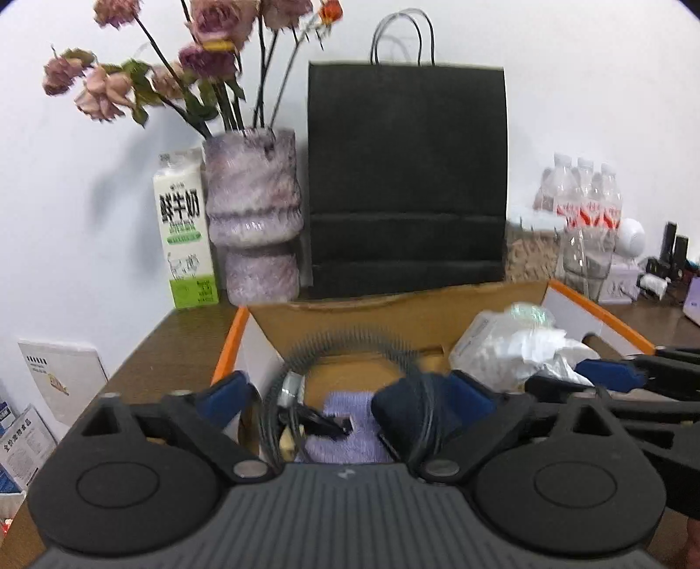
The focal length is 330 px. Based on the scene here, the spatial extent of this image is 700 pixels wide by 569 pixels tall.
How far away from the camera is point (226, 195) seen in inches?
14.61

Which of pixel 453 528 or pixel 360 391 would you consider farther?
pixel 360 391

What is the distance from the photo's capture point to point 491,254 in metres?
0.41

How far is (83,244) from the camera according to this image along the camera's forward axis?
1.700ft

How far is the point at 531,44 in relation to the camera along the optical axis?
1.226ft

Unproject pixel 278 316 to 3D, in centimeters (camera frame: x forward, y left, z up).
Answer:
(29.4, 6.3, -2.1)

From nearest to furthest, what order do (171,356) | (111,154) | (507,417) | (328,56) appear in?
1. (507,417)
2. (171,356)
3. (328,56)
4. (111,154)

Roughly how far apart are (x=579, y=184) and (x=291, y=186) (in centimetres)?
48.9

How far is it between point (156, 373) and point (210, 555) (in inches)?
13.17

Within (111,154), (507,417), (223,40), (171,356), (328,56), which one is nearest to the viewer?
(507,417)

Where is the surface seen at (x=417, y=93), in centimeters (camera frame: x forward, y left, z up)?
(34.1, -8.6, 24.5)

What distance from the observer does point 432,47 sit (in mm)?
392

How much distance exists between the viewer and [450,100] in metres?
0.34

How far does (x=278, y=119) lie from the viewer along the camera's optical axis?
0.44m

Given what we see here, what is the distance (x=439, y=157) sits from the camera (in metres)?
0.37

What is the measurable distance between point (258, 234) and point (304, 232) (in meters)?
0.07

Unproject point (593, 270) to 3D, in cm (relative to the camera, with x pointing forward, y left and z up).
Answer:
(40.3, -38.4, 3.5)

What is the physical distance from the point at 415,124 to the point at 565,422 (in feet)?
1.23

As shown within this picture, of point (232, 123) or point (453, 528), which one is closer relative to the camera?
point (453, 528)

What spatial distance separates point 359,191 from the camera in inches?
15.24

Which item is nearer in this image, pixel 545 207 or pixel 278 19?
pixel 278 19

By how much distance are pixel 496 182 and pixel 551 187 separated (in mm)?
174

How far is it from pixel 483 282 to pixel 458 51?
372mm
